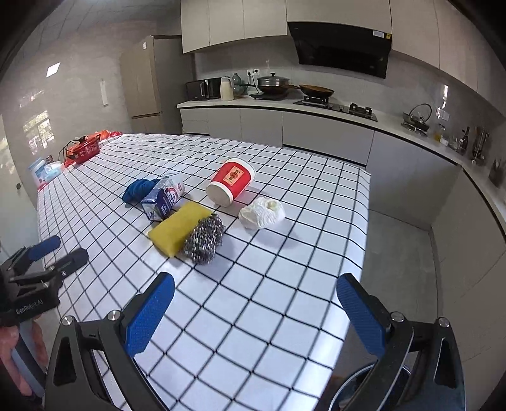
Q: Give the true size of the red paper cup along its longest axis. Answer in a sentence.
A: I'd say 9.6 centimetres.
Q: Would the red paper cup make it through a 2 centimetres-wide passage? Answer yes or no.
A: no
